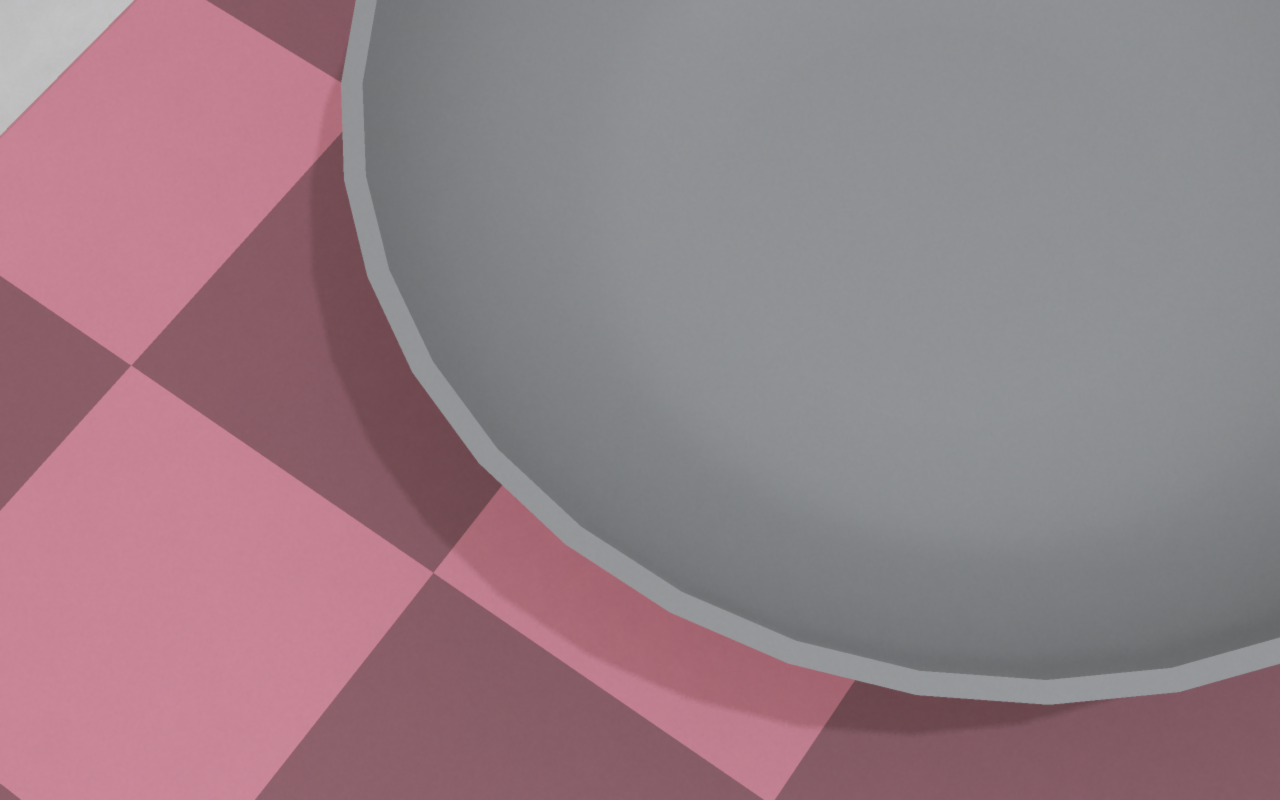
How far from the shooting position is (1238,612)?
0.771 feet

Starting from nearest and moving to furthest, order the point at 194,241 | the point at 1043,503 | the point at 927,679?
1. the point at 927,679
2. the point at 1043,503
3. the point at 194,241

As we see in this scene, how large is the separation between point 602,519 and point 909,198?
0.084m

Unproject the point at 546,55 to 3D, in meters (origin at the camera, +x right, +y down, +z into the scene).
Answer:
(-0.015, -0.054, 0.288)

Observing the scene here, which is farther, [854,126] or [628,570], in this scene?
[854,126]

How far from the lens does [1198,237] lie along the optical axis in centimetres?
28.5

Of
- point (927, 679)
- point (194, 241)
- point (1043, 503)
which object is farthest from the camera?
point (194, 241)

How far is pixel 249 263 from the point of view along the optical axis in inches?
11.43

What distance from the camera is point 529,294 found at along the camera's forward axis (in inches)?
10.60

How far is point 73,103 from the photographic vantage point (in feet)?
0.996

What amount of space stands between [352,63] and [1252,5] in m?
0.146

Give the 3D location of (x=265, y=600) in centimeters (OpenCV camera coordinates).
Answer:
(-5.5, 2.9, 26.7)

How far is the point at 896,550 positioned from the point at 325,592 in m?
0.083

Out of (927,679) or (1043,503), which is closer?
(927,679)

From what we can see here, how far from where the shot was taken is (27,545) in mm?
271

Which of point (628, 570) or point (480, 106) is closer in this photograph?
point (628, 570)

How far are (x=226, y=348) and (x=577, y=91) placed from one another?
0.069 meters

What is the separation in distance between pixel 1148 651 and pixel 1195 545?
28mm

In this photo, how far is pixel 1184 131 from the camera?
293 mm

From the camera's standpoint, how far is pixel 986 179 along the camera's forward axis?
0.951 ft

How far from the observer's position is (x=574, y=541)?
0.737 feet

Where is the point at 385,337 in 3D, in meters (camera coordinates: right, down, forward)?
(-0.040, -0.010, 0.285)

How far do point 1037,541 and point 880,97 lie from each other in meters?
0.081
